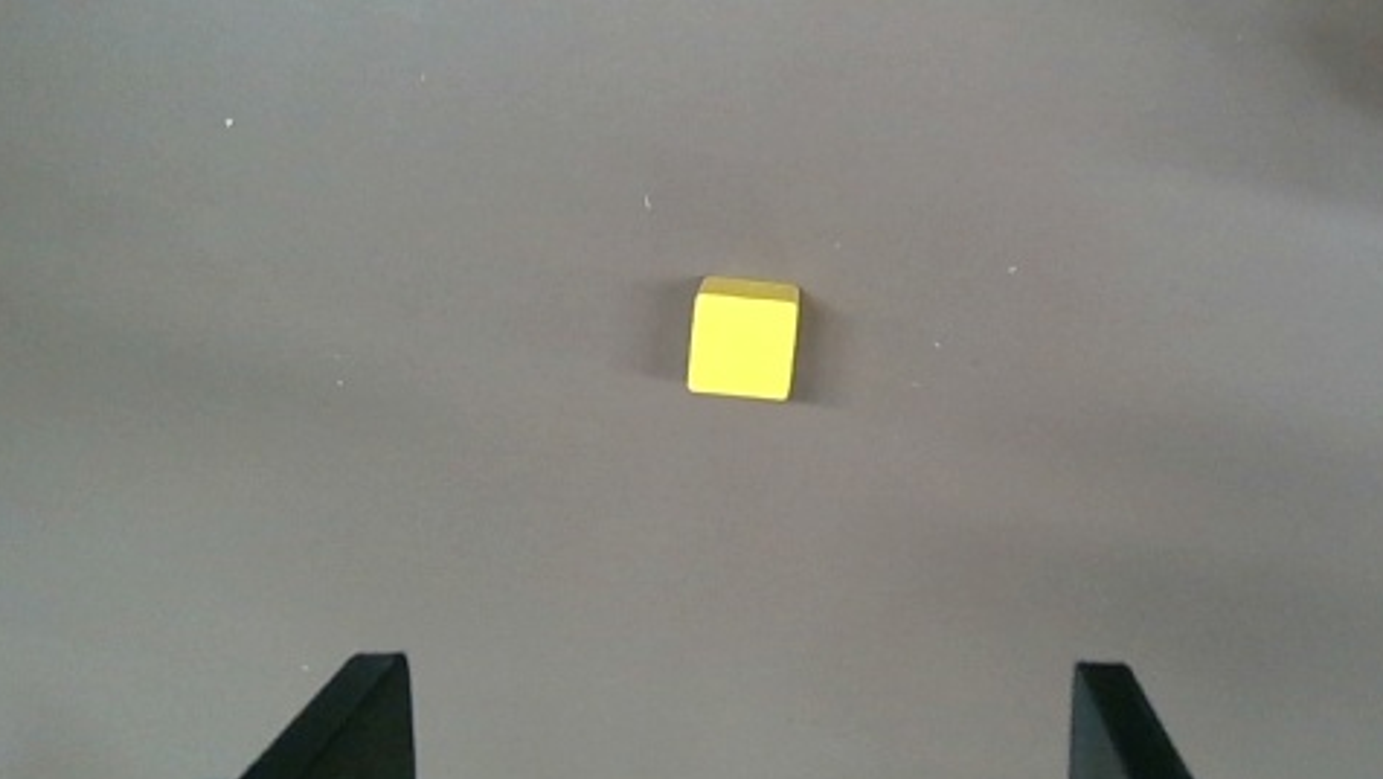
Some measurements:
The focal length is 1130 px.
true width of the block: 2.2 in
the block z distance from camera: 21.8 in
